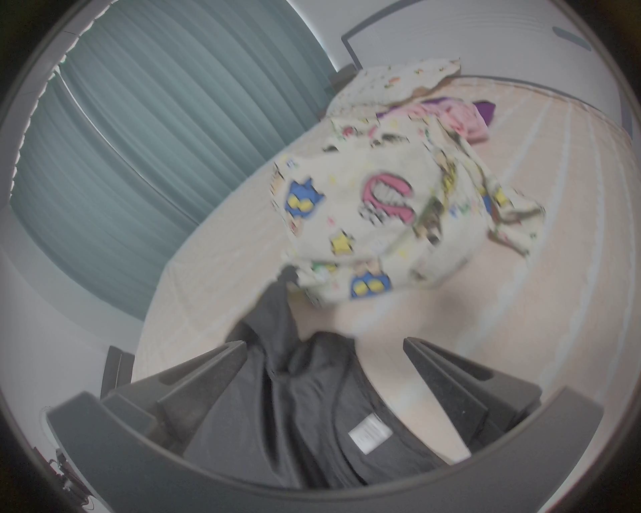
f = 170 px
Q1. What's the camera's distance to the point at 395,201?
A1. 4.9 in.

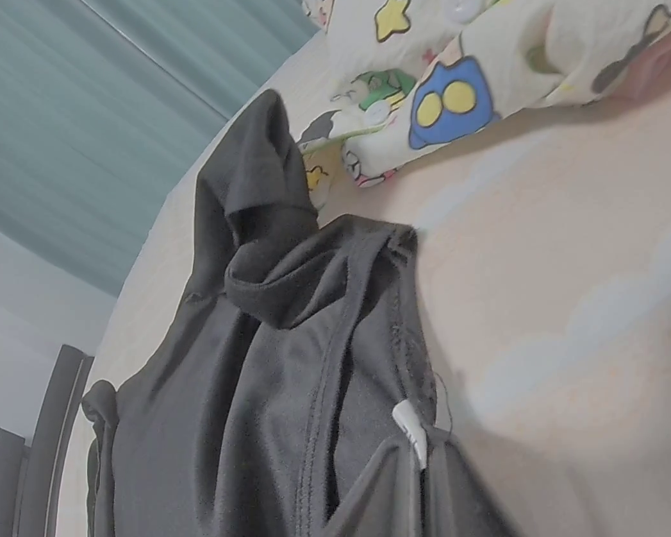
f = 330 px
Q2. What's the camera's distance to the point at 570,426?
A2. 2.4 in.

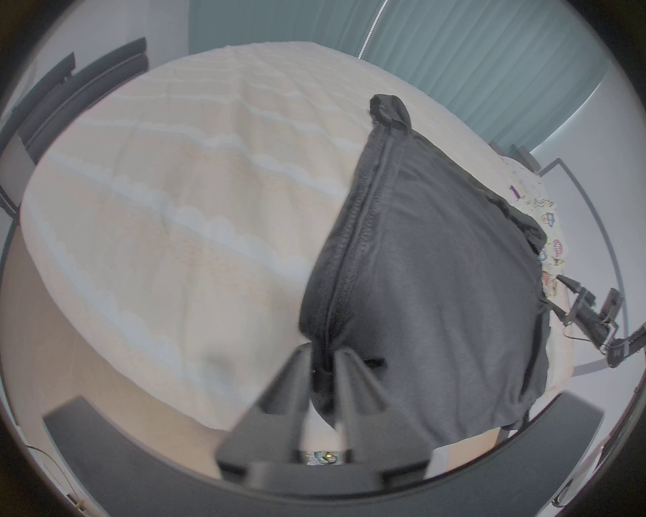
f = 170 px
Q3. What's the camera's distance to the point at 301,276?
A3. 4.1 in.

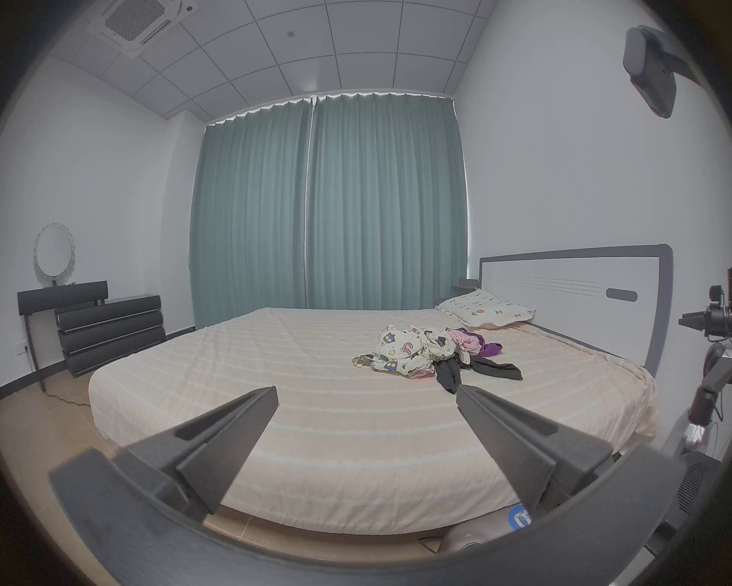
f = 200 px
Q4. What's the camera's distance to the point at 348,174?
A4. 73.5 in.

